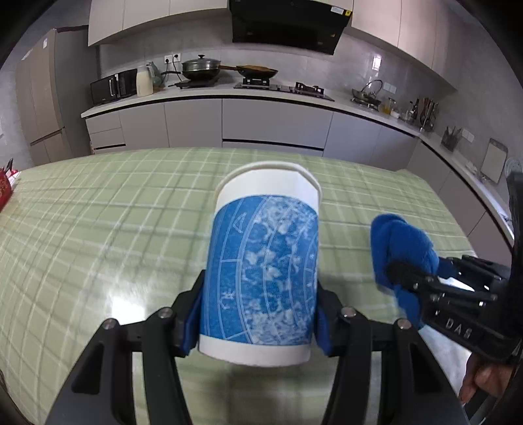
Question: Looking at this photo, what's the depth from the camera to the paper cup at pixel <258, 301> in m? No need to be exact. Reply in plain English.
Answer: 0.07 meters, roughly.

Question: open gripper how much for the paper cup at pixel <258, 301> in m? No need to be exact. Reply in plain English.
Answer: Maybe 0.05 meters.

